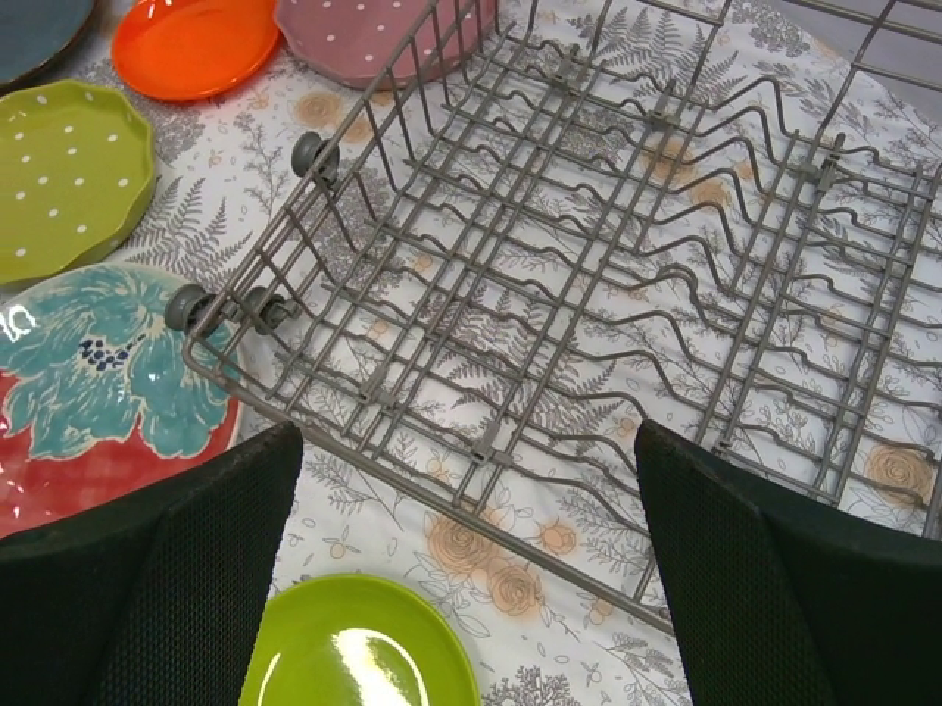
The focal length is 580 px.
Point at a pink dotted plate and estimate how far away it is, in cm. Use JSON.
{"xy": [348, 37], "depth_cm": 49.5}
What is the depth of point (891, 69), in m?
0.460
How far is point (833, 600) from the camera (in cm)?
6.6
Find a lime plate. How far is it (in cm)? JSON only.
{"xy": [345, 639], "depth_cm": 32.8}
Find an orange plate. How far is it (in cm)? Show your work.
Location: (178, 50)
Edges: (112, 50), (271, 50)
Apparent span = 271 - 112 = 159 px
True span: about 14.4 cm
Depth = focal length * true span / apparent span = 580 * 14.4 / 159 = 52.5 cm
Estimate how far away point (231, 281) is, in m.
0.312
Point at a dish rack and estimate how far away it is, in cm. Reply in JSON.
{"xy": [545, 265], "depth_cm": 41.0}
